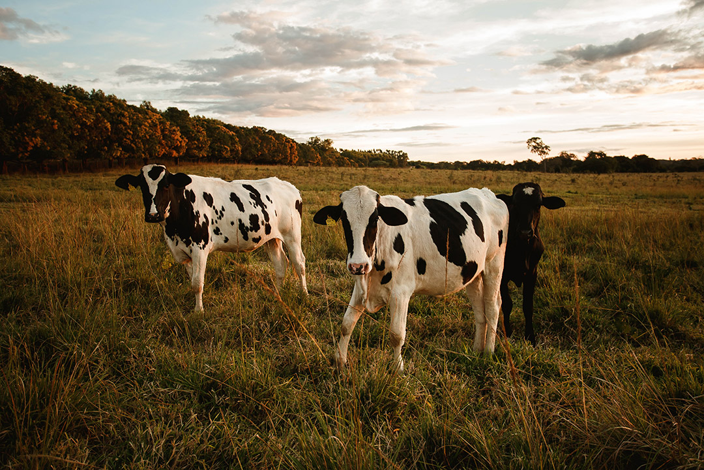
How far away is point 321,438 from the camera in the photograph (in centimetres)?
213

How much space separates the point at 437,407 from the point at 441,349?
62 centimetres

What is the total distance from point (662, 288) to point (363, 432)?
591 centimetres

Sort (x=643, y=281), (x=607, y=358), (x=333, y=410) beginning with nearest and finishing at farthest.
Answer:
(x=333, y=410)
(x=607, y=358)
(x=643, y=281)

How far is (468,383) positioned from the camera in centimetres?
354

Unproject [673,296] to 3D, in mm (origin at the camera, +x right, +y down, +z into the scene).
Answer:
(4616, 874, 5449)

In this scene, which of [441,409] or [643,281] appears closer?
[441,409]

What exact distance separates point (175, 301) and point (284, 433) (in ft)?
10.2

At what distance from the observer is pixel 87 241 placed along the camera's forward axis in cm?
650

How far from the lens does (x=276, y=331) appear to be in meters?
4.58

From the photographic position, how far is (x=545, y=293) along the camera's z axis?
19.0ft

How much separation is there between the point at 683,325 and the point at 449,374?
11.4 feet

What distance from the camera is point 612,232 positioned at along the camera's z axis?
9305mm

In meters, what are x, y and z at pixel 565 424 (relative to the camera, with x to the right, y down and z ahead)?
(1.48, 1.31, 2.62)

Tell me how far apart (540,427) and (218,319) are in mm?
3844

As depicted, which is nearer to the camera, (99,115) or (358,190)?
(358,190)

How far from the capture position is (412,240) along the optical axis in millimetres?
3830

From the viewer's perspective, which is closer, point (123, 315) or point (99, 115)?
point (123, 315)

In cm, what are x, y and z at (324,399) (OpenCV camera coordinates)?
(-23, 136, 315)

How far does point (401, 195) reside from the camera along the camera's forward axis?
20.8m

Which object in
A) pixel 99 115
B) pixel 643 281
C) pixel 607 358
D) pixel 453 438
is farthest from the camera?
pixel 99 115

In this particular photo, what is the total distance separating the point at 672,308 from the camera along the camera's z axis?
4.91 m

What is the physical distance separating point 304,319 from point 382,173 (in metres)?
36.1
